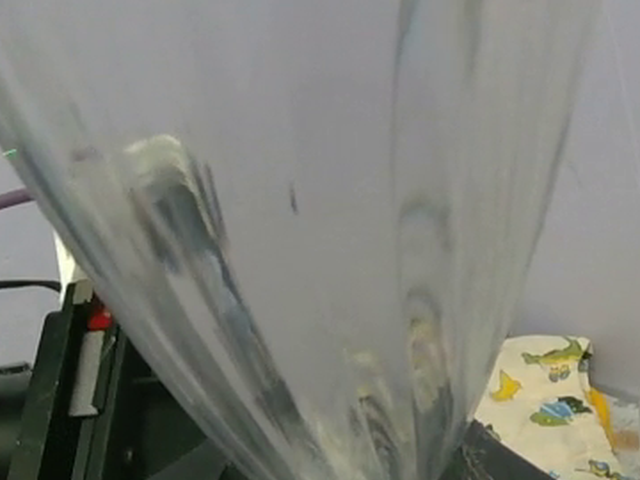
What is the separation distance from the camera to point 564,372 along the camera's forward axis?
2.519 ft

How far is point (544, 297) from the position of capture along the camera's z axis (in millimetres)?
870

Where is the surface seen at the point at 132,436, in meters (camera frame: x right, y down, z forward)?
(-0.056, 0.059, 0.206)

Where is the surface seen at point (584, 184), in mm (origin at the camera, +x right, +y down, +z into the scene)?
(294, -62, 769)

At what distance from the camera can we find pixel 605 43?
69.8 centimetres

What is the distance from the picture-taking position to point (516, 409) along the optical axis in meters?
0.705

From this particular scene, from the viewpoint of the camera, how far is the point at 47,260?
641 millimetres

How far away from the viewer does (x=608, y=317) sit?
0.792 metres

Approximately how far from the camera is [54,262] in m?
0.644

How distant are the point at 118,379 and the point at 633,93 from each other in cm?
63.3

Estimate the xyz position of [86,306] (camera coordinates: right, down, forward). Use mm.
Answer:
(-75, 22, 225)

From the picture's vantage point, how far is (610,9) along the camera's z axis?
2.238 feet

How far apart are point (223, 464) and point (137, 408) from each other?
122 mm

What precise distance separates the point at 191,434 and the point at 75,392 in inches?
1.48

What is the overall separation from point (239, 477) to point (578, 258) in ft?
2.541

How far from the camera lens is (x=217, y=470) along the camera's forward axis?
0.313 feet
